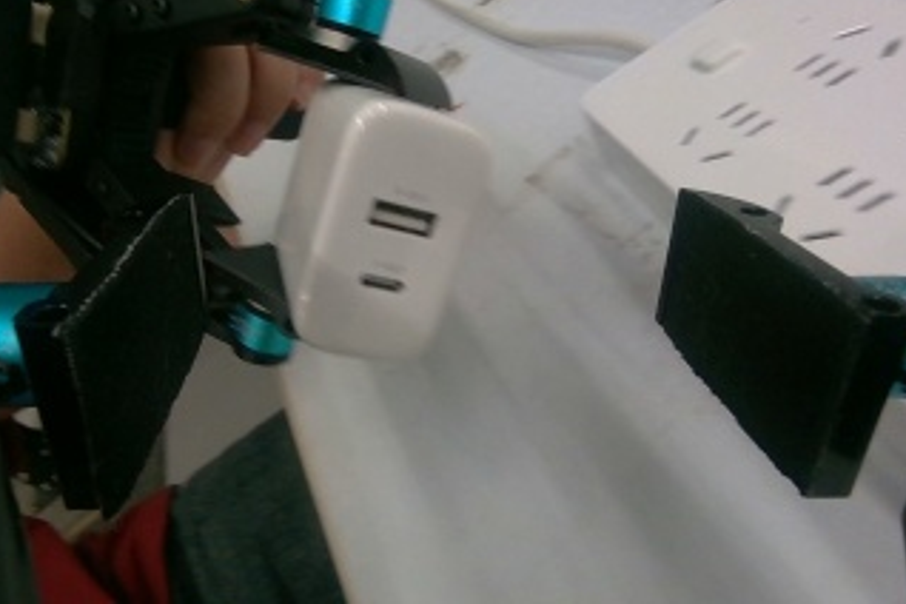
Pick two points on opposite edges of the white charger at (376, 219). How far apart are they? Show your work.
Actual size: about 5.5 cm
Endpoints: (339, 350), (410, 104)
Apparent size = sqrt((410 - 339)^2 + (350 - 104)^2) = 256 px
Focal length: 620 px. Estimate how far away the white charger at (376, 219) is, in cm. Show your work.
Depth = focal length * actual size / apparent size = 620 * 5.5 / 256 = 13.3 cm
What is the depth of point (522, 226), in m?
0.255
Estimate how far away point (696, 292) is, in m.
0.102
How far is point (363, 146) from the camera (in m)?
0.122
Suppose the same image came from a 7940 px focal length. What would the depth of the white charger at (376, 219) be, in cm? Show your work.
Depth = focal length * actual size / apparent size = 7940 * 5.5 / 256 = 170.6 cm
